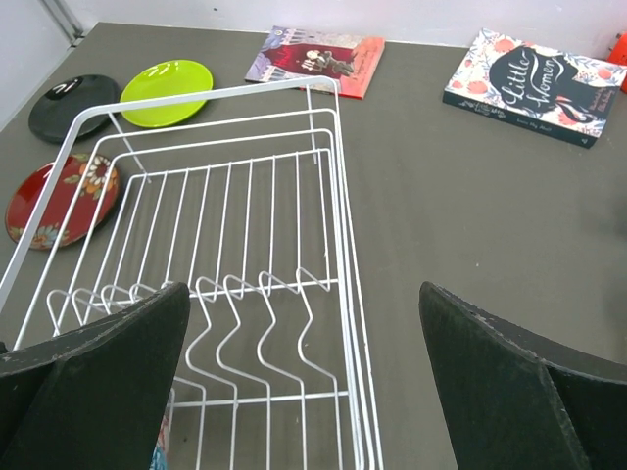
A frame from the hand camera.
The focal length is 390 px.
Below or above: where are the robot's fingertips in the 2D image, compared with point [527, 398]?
above
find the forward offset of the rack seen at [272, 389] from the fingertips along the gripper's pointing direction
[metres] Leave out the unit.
0.05
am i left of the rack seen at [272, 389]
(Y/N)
N
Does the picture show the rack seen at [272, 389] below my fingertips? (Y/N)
Y
